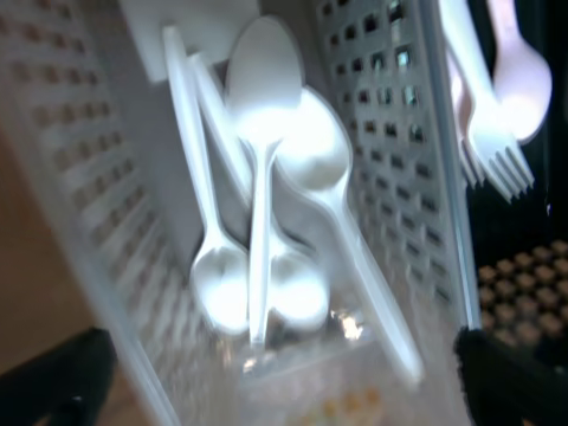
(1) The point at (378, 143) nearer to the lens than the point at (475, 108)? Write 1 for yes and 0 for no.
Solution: 1
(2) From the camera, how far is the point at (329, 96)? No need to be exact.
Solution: Approx. 20 cm
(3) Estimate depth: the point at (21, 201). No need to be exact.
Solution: Approx. 19 cm
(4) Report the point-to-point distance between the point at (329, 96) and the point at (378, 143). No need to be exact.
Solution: Approx. 5 cm
